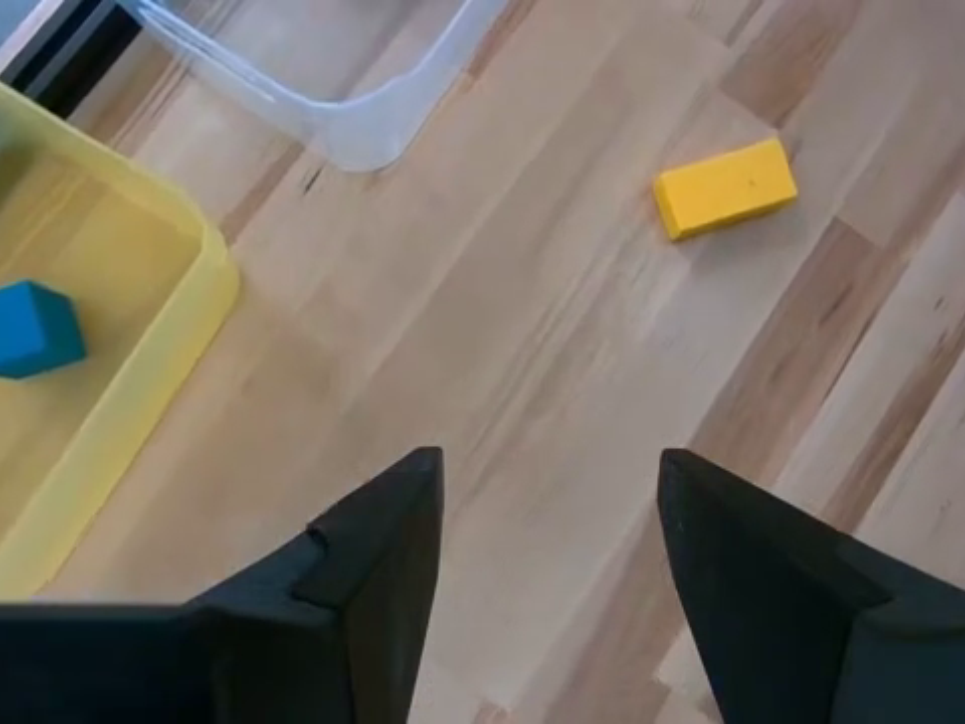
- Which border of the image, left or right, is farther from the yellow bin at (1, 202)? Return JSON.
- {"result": "right"}
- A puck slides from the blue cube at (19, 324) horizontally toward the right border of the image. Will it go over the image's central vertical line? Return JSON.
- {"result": "yes"}
